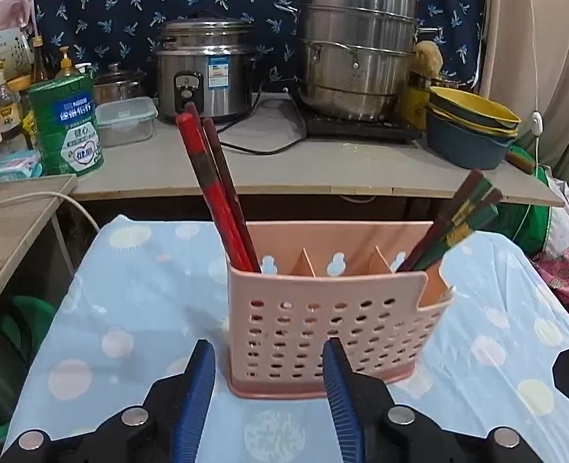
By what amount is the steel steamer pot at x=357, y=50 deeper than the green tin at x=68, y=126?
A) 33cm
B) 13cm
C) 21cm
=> B)
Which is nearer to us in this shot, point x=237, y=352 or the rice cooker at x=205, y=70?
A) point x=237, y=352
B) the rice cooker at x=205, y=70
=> A)
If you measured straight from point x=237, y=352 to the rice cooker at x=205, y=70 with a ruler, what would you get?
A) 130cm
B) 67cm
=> B)
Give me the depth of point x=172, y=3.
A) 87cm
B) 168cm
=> A)
